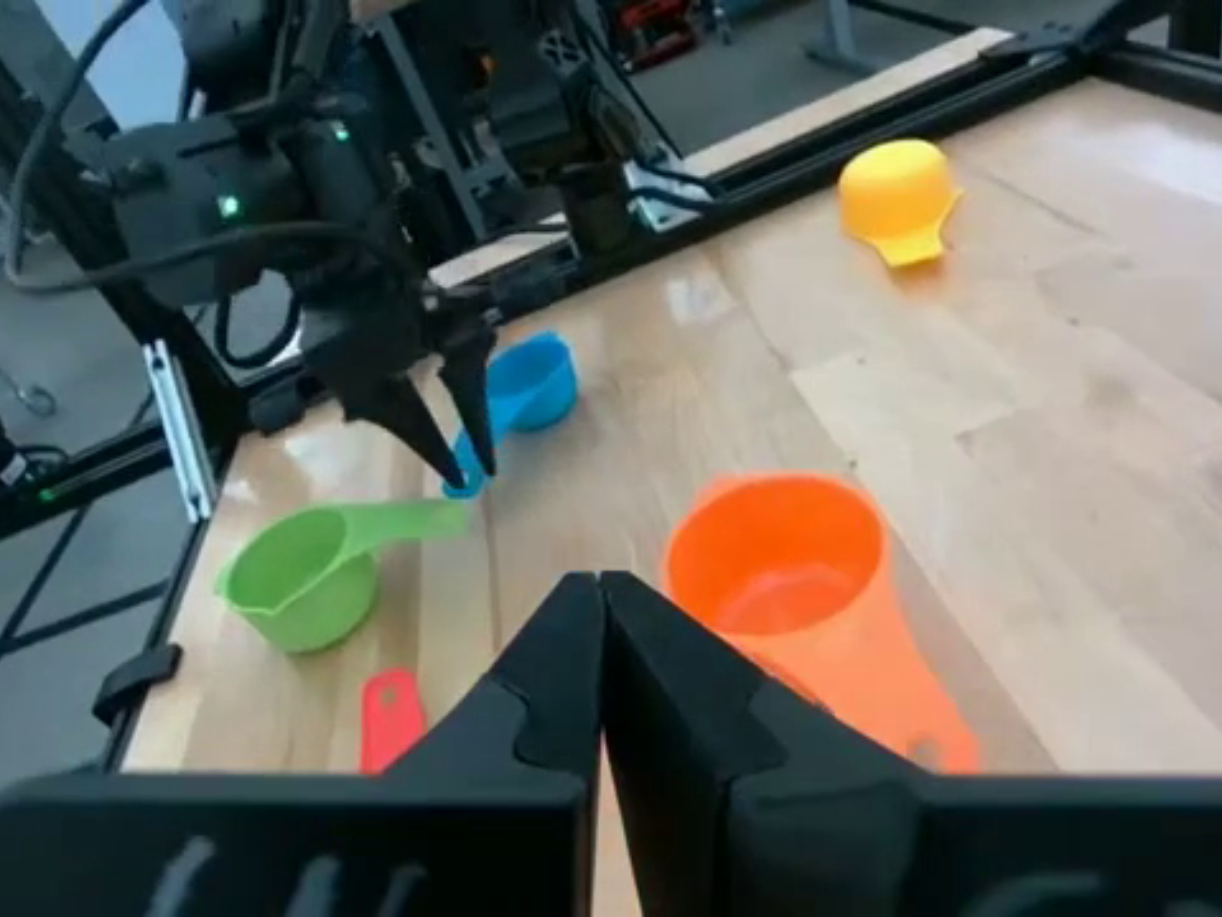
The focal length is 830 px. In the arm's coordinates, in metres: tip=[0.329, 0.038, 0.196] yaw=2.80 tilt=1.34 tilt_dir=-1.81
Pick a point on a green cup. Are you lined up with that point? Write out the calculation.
Green cup: pixel (314, 597)
Spot straight below the gripper: below the image
Error right in the image: about -0.196 m
Error up in the image: about 0.230 m
Image right, in the arm's axes = (cos(yaw), sin(yaw)) = (cos(2.80), sin(2.80)) = (-0.942, 0.335)
Image up, in the arm's axes = (-sin(yaw), cos(yaw)) = (-0.335, -0.942)
Move = error right * image right + error up * image up = -0.196 * (-0.942, 0.335) + 0.230 * (-0.335, -0.942) = (0.108, -0.282) m
Target = tip + move = (0.329, 0.038) + (0.108, -0.282) = (0.437, -0.244) m
Length of the move = sqrt(0.108^2 + (-0.282)^2) = 0.302 m
Lined up (within 0.02 m)? 0.302 >= 0.02, so no
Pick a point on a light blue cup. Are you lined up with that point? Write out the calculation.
Light blue cup: pixel (528, 370)
Spot straight below the gripper: below the image
Error right in the image: about -0.077 m
Error up in the image: about 0.399 m
Image right, in the arm's axes = (cos(yaw), sin(yaw)) = (cos(2.80), sin(2.80)) = (-0.942, 0.335)
Image up, in the arm's axes = (-sin(yaw), cos(yaw)) = (-0.335, -0.942)
Move = error right * image right + error up * image up = -0.077 * (-0.942, 0.335) + 0.399 * (-0.335, -0.942) = (-0.061, -0.402) m
Target = tip + move = (0.329, 0.038) + (-0.061, -0.402) = (0.268, -0.364) m
Length of the move = sqrt((-0.061)^2 + (-0.402)^2) = 0.407 m
Lined up (within 0.02 m)? 0.407 >= 0.02, so no
